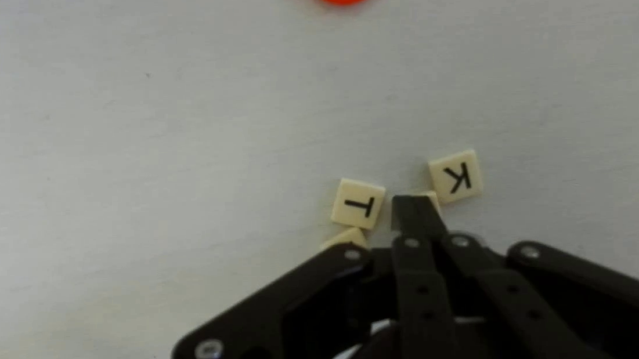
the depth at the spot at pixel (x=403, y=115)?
Around 16.5 cm.

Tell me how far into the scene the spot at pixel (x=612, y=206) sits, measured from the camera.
The spot at pixel (x=612, y=206) sits about 17.8 cm away.

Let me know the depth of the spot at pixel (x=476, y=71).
It's 16.0 cm away.

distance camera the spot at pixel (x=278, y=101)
Depth: 16.3 cm.

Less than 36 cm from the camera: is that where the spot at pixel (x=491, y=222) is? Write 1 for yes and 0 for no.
1

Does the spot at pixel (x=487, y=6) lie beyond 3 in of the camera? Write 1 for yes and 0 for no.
1

